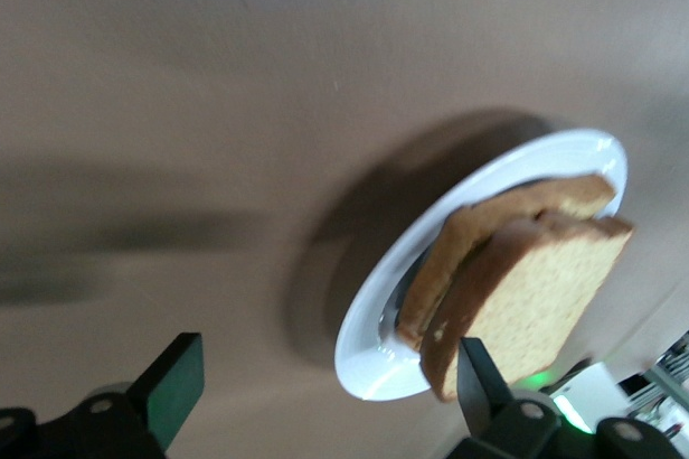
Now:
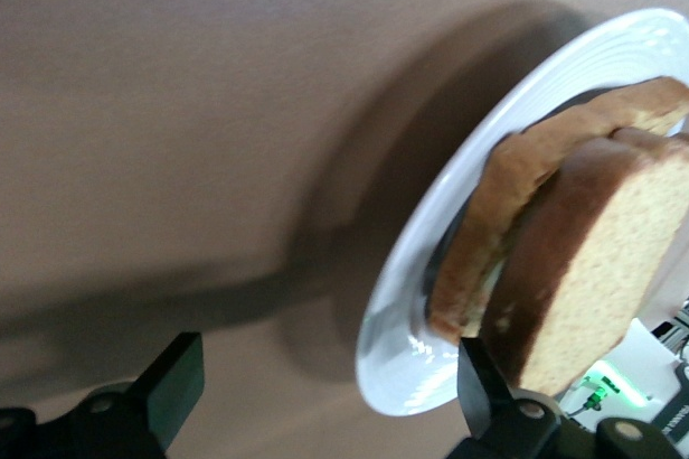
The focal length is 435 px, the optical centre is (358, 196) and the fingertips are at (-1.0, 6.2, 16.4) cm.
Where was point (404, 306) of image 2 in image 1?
[376, 315]
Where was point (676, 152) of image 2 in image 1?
[580, 234]
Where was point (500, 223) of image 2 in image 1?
[450, 265]
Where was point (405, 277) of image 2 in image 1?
[379, 293]
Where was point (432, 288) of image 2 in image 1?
[402, 304]
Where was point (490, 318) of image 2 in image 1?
[430, 330]
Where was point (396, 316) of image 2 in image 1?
[369, 321]
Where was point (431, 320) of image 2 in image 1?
[398, 328]
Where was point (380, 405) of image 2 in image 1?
[350, 388]
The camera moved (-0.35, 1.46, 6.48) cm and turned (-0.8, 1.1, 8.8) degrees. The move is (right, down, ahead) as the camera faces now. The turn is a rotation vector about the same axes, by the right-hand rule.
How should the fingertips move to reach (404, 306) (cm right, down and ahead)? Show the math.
In image 1: (376, 315)
Lens distortion: small
Without the rotation = (376, 315) rotated by (0.8, -1.1, -8.8) degrees = (385, 305)
Parallax in x = 385 - 404 = -19 px
Pixels from centre = 385 - 358 = 27 px
Depth = (focal length · move right - pixels from centre · move ahead) / parallax = (435 · (-0.35) - 27 · 6.48) / (-19) = (-152.25 - 174.96) / (-19) = -327.21 / (-19) = 17.2 cm
Right of the camera = (x - centre x) · depth / focal length = (404 - 358) · 17.2 / 435 = 1.8 cm
Down from the camera = (y - centre y) · depth / focal length = (306 - 196) · 17.2 / 435 = 4.3 cm
Offset = (right, down, depth) - fingertips = (1.8, 4.3, 17.2) - (-1.0, 6.2, 16.4) = (2.8, -1.9, 0.8) cm
Between the fingers? maybe
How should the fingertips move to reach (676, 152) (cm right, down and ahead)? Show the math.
In image 1: (580, 234)
Lens distortion: small
Without the rotation = (580, 234) rotated by (0.8, -1.1, -8.8) degrees = (572, 194)
Parallax in x = 572 - 676 = -104 px
Pixels from centre = 572 - 358 = 214 px
Depth = (focal length · move right - pixels from centre · move ahead) / parallax = (435 · (-0.35) - 214 · 6.48) / (-104) = (-152.25 - 1386.72) / (-104) = -1538.97 / (-104) = 14.8 cm
Right of the camera ≈ 11.0 cm
Down from the camera ≈ -1.5 cm
Offset = (right, down, depth) - fingertips = (11.0, -1.5, 14.8) - (-1.0, 6.2, 16.4) = (12.0, -7.7, -1.6) cm
Between the fingers? no
